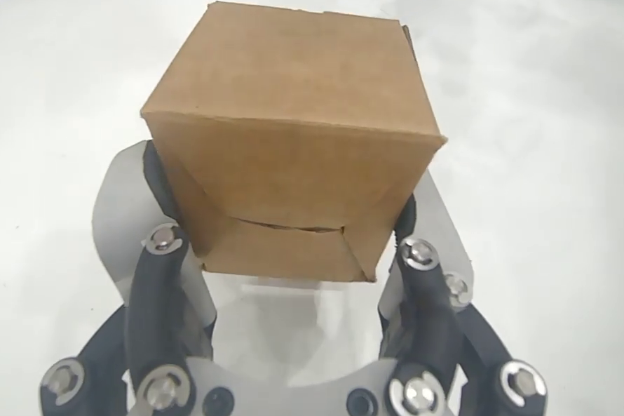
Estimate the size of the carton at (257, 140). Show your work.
Physical size ~ 7.7 cm
Opposite edges: (149, 130), (432, 158)
Size in the image = sqrt((432 - 149)**2 + (158 - 130)**2) = 284 px
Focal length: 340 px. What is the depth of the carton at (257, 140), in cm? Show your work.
Depth = focal length * physical size / size in the image = 340 * 7.7 / 284 = 9.2 cm
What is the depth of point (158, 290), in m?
0.075
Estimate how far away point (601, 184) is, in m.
0.234
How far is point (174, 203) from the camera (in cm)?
10.5
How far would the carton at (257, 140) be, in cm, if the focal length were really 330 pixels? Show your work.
Depth = focal length * physical size / size in the image = 330 * 7.7 / 284 = 8.9 cm
